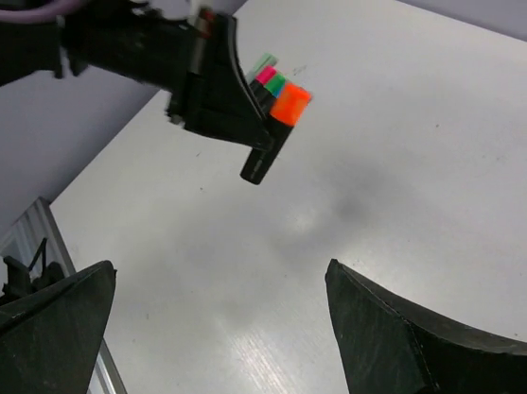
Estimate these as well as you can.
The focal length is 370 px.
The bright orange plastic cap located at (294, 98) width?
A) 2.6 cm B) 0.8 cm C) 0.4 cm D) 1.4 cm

A)

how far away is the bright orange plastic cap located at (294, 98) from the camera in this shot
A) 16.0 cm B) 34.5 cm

B)

